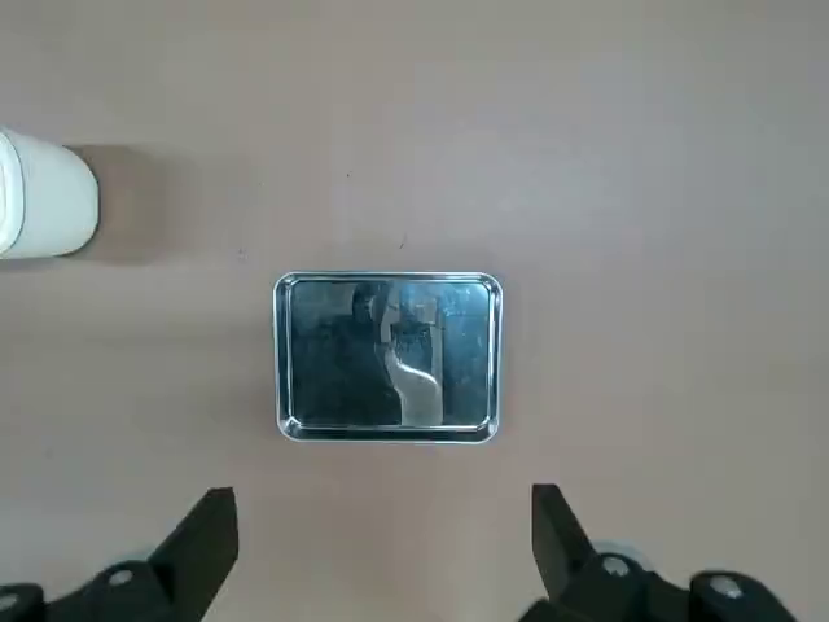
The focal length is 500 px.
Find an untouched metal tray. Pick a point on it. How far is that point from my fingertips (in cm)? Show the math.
Where the fingertips would meet: at (388, 489), depth: about 15.6 cm
Untouched metal tray: at (390, 355), depth: about 59.8 cm
Ahead = object depth - fingertip depth = 59.8 - 15.6 = 44.2 cm
Right of the fingertips: about -2.2 cm
Down from the fingertips: about -0.4 cm
Distance = sqrt(ahead^2 + right^2 + down^2) = sqrt(44.2^2 + (-2.2)^2 + (-0.4)^2) = 44.3 cm
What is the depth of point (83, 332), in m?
0.61
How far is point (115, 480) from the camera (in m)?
0.63
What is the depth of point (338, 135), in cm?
57.2
